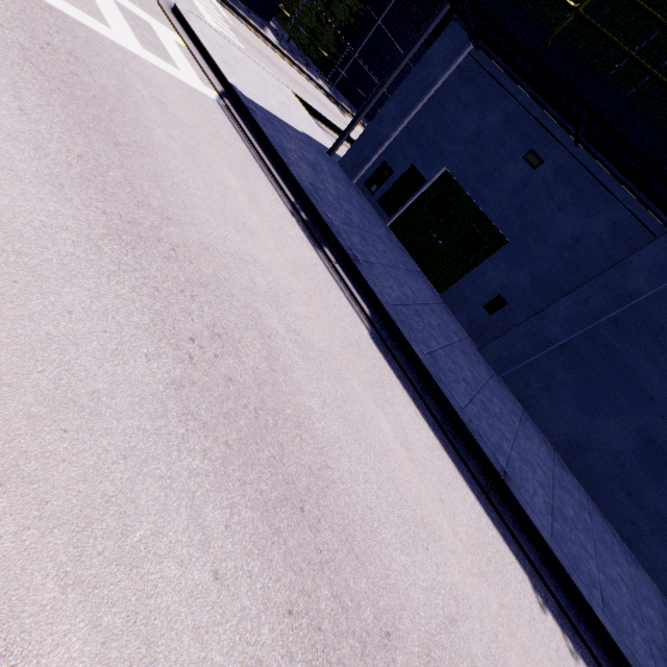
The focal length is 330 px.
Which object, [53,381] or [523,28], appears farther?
[523,28]

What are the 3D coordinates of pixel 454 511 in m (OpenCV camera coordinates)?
(1.72, 2.51, 4.72)

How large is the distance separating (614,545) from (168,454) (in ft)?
33.5

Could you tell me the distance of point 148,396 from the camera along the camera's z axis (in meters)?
2.73

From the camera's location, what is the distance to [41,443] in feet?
6.90

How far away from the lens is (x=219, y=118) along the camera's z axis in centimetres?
741

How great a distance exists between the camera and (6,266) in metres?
2.58

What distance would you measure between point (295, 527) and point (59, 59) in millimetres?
6728

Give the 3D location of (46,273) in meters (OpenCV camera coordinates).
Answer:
(-2.37, -0.50, 2.76)

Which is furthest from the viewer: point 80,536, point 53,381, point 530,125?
point 530,125

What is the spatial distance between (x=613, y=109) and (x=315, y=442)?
7301 mm

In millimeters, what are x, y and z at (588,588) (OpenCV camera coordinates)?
(4235, 4235, 5543)

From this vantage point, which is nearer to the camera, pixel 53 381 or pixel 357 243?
pixel 53 381

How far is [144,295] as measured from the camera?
10.8 feet

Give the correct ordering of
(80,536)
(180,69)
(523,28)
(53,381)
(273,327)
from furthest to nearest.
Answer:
(180,69)
(523,28)
(273,327)
(53,381)
(80,536)

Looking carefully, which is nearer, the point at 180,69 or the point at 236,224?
the point at 236,224

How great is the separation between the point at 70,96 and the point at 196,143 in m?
1.92

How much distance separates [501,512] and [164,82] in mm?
9970

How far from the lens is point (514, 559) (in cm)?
504

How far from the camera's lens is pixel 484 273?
9.71m

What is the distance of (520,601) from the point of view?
4520 millimetres

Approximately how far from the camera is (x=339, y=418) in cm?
420

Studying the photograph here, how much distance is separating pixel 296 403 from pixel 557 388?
27.1ft
